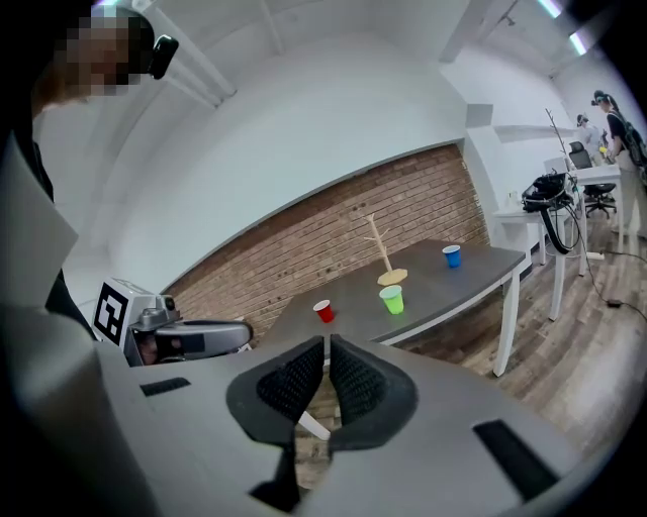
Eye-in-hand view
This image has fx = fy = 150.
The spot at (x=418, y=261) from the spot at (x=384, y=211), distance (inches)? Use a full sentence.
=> A string stretched from the spot at (x=418, y=261) to the spot at (x=384, y=211) would measure 20.2 inches.
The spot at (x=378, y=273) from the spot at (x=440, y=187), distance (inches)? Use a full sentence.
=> A string stretched from the spot at (x=378, y=273) to the spot at (x=440, y=187) would measure 37.7 inches.
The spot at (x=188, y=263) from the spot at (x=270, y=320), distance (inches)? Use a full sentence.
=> A string stretched from the spot at (x=188, y=263) to the spot at (x=270, y=320) would measure 40.1 inches.
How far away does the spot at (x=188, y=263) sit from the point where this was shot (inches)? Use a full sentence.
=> The range from the camera to the spot at (x=188, y=263) is 47.7 inches.
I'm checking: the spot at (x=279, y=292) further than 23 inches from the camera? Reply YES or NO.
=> YES.
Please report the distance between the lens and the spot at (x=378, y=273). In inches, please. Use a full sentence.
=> As far as I can tell, the spot at (x=378, y=273) is 36.9 inches from the camera.
